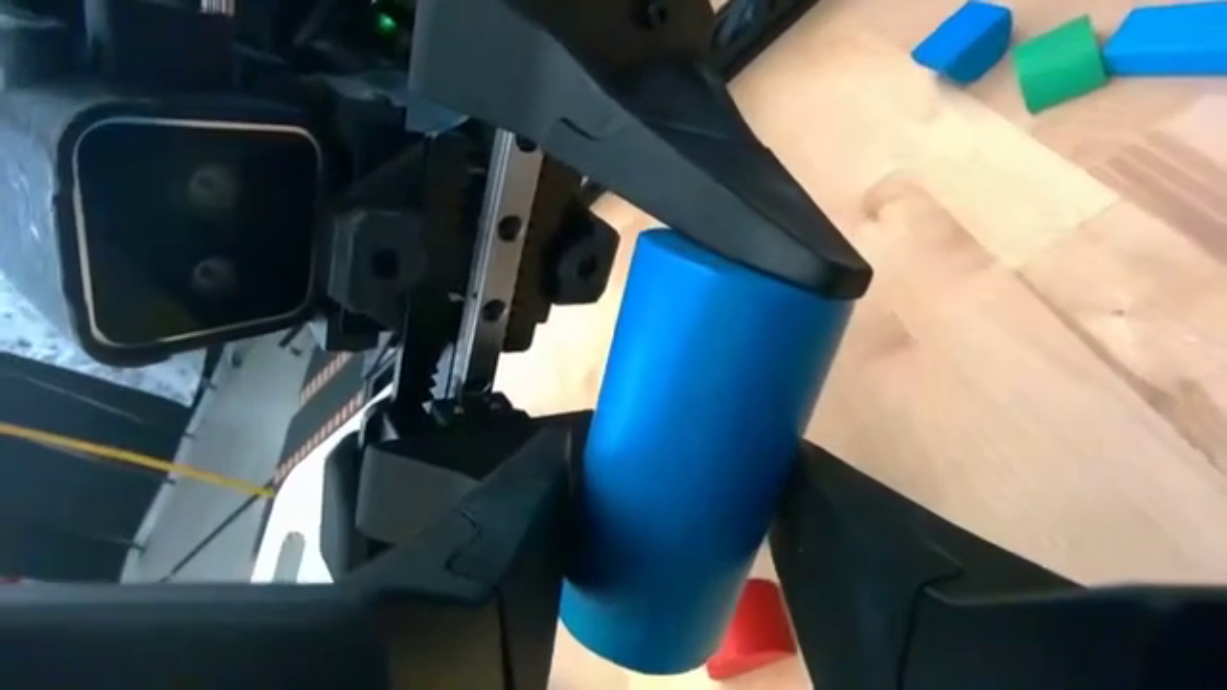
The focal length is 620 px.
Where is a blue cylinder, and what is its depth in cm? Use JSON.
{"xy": [725, 336], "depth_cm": 7.6}
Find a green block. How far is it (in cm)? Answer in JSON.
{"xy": [1059, 60], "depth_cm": 27.3}
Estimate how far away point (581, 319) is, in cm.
46.9
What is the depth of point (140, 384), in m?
5.036
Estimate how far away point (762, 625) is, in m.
0.242
